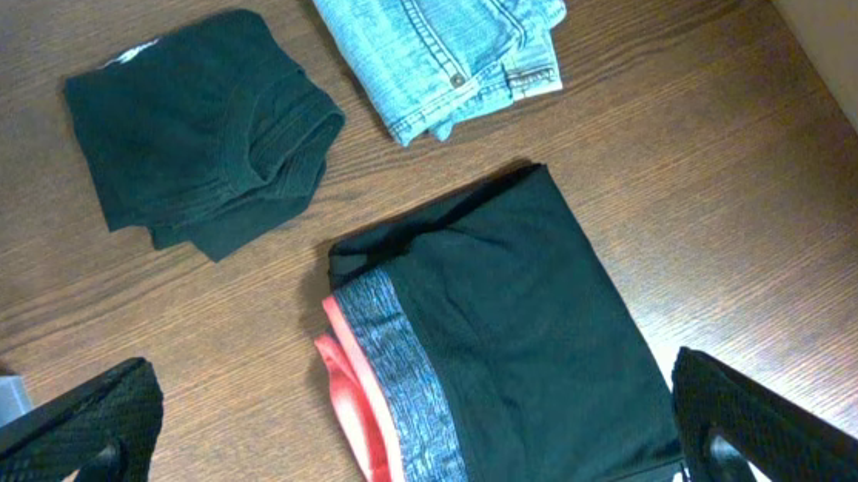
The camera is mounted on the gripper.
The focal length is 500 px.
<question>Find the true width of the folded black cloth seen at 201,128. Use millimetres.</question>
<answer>roughly 166 millimetres</answer>
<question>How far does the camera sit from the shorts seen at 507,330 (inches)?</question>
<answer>roughly 13.1 inches</answer>
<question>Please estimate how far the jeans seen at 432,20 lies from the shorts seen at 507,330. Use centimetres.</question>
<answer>roughly 21.8 centimetres</answer>
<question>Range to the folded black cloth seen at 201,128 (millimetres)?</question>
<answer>roughly 336 millimetres</answer>
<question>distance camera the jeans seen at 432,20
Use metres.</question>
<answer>roughly 0.348 metres</answer>
